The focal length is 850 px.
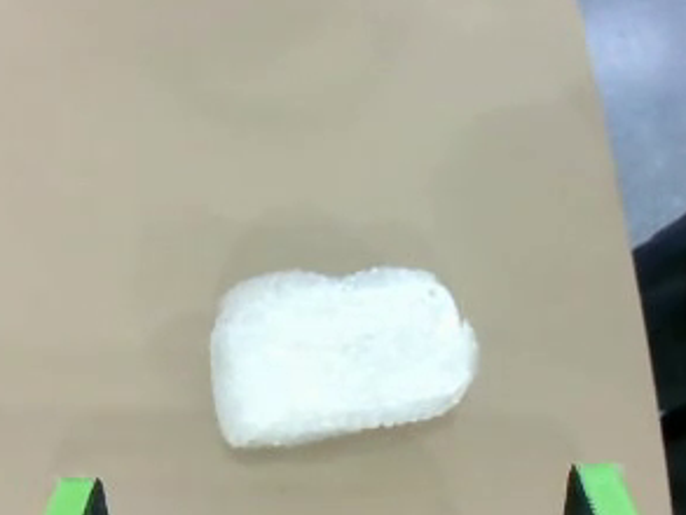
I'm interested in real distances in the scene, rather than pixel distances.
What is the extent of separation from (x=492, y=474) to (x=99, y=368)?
25.4cm

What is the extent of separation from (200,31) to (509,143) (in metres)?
0.24

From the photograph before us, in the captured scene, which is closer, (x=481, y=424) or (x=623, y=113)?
(x=481, y=424)

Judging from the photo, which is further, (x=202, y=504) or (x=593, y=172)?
(x=593, y=172)

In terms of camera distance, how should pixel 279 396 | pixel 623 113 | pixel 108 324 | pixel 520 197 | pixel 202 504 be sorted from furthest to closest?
pixel 623 113 > pixel 520 197 > pixel 108 324 > pixel 202 504 > pixel 279 396

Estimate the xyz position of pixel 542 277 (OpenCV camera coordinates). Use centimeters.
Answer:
(13.8, 1.4, 58.3)

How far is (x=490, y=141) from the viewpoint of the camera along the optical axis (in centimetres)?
61.9

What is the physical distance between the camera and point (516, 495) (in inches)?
20.50

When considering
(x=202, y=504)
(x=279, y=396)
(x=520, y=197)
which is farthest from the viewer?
(x=520, y=197)

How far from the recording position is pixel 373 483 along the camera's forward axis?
50.9cm

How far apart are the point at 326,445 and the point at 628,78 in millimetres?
1597

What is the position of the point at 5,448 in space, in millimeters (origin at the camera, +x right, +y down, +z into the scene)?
(-202, 115, 478)

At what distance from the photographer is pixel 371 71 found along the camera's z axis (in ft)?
2.05

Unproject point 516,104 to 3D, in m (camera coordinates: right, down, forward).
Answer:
(0.132, -0.117, 0.637)

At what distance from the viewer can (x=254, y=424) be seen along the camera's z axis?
452 millimetres

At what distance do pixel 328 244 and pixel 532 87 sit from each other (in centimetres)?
21.5

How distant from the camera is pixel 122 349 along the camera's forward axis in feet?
1.69

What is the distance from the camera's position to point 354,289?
19.35 inches

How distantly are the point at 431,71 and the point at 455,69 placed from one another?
0.064 feet

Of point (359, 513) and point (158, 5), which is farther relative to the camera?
point (158, 5)

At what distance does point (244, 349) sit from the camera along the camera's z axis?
1.512 ft

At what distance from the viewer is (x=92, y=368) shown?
507mm

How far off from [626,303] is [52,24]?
1.528ft
